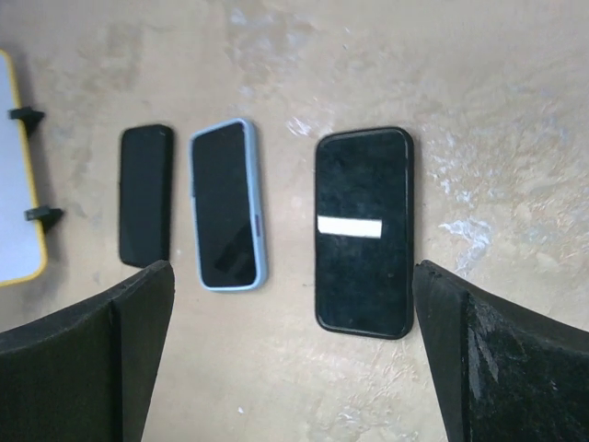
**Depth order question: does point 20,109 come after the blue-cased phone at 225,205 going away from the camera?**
Yes

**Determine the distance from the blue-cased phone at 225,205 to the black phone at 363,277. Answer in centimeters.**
Straight line: 14.4 centimeters.

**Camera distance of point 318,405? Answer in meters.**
Roughly 0.321 meters.

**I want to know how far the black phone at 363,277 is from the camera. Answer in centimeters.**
The black phone at 363,277 sits about 29.2 centimeters away.

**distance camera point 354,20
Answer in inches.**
Around 12.2 inches.

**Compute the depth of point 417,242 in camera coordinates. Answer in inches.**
Maybe 11.1 inches.

